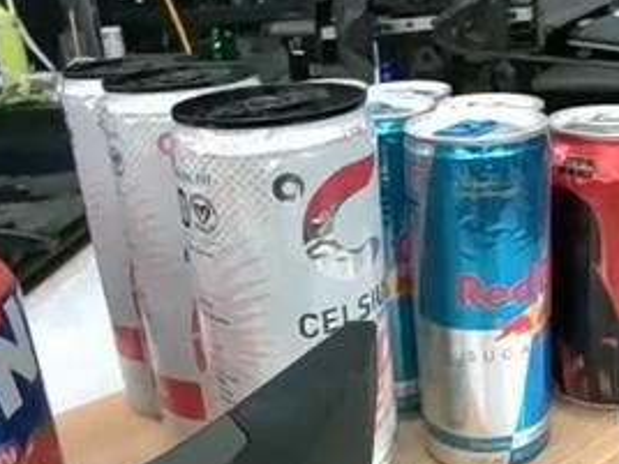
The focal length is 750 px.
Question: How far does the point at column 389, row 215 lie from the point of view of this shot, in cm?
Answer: approx. 28.7 cm

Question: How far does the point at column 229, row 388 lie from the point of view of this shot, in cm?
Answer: approx. 22.8 cm

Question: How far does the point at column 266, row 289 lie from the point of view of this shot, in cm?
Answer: approx. 20.9 cm

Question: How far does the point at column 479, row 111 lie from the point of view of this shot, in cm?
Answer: approx. 27.3 cm

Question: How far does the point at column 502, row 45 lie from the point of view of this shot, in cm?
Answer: approx. 54.1 cm

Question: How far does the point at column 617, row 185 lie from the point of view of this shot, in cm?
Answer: approx. 27.2 cm

